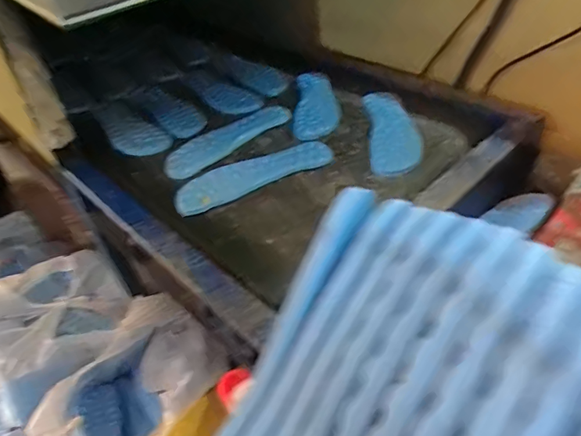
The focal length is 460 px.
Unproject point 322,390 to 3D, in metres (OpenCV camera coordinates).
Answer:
(0.014, 0.075, 0.198)

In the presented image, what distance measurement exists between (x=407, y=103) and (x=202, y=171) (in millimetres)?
373

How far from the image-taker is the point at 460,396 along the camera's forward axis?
6.33 inches

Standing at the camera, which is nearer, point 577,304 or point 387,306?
point 577,304

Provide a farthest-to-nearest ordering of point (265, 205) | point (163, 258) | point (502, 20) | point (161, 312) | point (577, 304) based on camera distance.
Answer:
point (161, 312)
point (502, 20)
point (265, 205)
point (163, 258)
point (577, 304)

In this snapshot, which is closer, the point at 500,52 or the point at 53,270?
the point at 500,52

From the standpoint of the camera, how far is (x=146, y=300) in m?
0.96

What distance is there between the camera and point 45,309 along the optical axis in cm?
93.2

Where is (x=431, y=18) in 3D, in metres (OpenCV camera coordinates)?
(0.283, -0.399, 0.913)

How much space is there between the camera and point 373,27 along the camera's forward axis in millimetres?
928

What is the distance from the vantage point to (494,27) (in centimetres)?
74.4

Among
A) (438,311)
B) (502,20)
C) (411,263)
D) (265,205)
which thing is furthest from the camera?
(502,20)

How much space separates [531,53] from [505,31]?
0.177 ft

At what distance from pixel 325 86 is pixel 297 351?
2.389 ft

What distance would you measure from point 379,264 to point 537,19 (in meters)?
0.66

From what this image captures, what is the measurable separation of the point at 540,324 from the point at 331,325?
0.09 meters

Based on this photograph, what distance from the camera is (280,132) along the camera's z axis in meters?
0.79

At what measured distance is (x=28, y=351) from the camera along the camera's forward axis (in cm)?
86.0

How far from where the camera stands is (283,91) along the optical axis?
941 millimetres

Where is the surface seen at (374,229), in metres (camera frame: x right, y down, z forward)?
(0.042, 0.006, 0.228)

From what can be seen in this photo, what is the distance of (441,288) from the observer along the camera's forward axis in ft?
0.61

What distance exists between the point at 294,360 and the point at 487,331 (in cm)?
8.5

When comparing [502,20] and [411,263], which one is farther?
[502,20]
